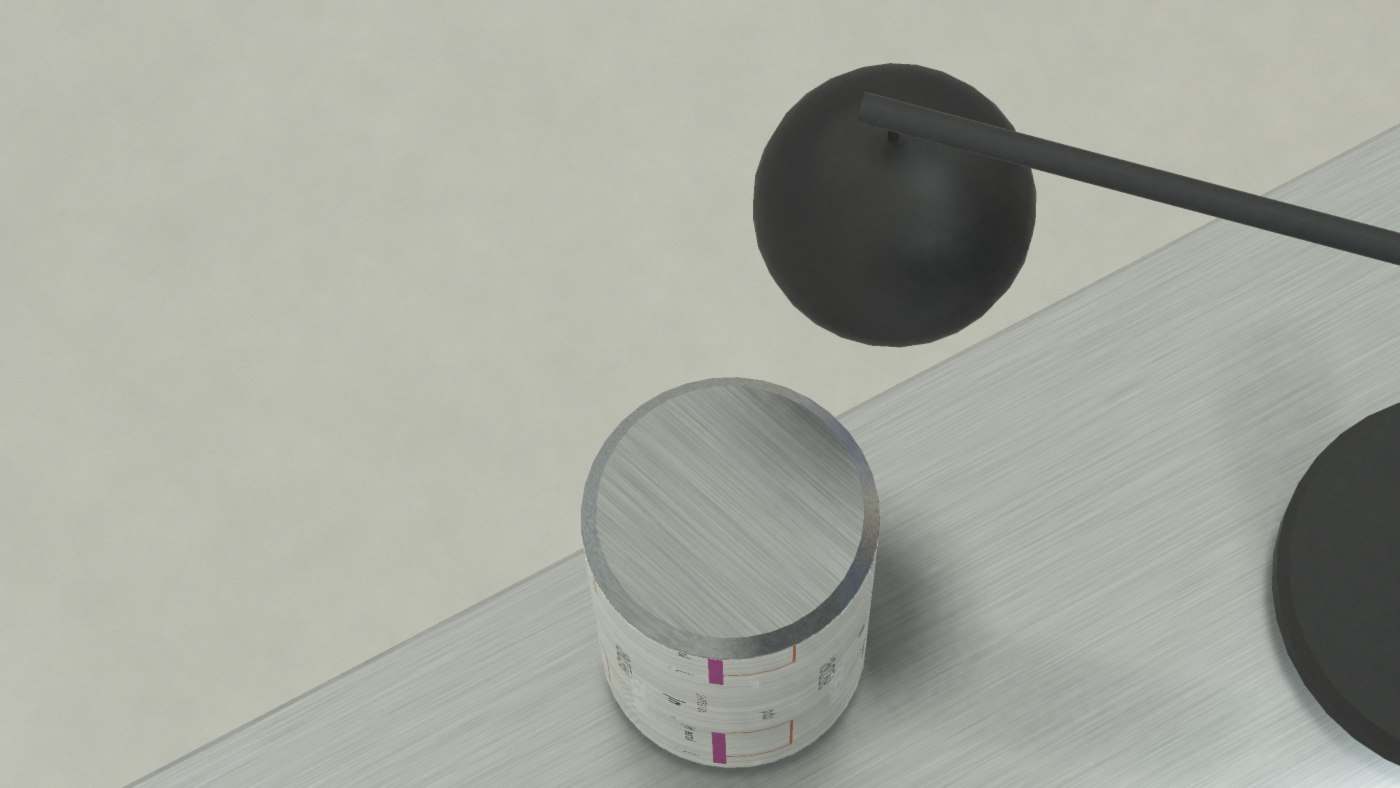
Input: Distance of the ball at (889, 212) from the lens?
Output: About 2.2 feet from the camera.
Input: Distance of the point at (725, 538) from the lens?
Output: About 2.3 feet from the camera.
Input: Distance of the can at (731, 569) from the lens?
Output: About 2.3 feet from the camera.
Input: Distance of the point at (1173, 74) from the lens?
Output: About 5.6 feet from the camera.
